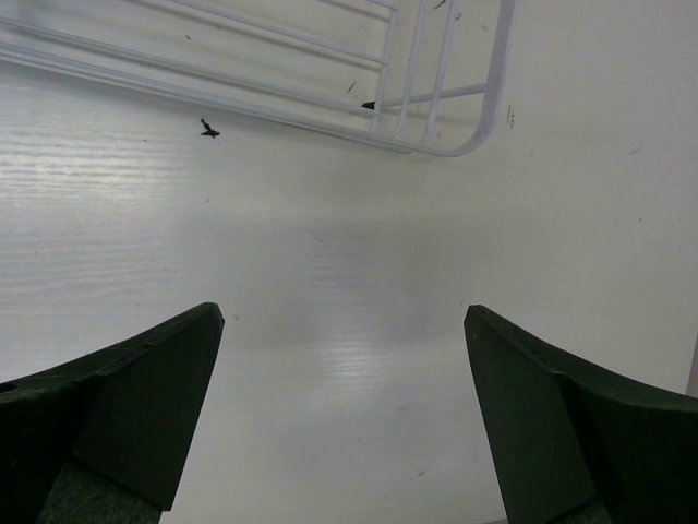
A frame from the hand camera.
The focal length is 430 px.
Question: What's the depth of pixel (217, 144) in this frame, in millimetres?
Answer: Approx. 246 mm

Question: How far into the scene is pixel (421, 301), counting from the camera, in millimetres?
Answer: Approx. 305 mm

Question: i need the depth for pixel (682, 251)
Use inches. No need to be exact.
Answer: Approx. 15 in

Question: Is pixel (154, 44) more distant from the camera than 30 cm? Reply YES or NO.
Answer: NO

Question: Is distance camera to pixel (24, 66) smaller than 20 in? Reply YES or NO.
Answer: YES

